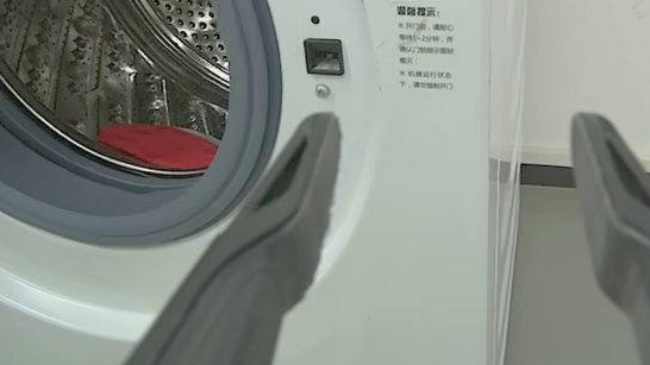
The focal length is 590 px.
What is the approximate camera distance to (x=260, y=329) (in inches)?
3.21

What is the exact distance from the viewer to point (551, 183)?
1.004 meters

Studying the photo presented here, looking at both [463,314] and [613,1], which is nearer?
[463,314]

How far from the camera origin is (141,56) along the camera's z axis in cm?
84.2

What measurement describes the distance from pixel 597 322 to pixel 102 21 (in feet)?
2.482

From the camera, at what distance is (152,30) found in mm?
861

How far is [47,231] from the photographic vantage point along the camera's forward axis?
534 millimetres

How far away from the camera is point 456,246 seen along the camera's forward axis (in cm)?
37.2

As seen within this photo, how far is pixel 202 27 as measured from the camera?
844 millimetres

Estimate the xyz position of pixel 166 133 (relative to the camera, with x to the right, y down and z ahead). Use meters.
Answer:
(-0.162, -0.053, 0.652)

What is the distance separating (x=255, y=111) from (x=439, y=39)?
140 mm

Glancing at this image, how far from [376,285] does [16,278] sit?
1.124 ft

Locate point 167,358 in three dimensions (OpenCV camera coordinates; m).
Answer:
(-0.017, 0.019, 0.073)

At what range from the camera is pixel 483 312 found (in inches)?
15.61

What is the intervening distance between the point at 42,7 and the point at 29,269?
339 mm

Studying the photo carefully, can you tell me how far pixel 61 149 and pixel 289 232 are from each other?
0.550m

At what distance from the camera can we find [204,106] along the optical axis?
82.9cm

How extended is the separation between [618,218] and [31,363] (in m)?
0.640

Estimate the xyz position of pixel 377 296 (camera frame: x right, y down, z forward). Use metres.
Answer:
(0.037, 0.077, 0.420)

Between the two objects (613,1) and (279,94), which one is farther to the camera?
(613,1)
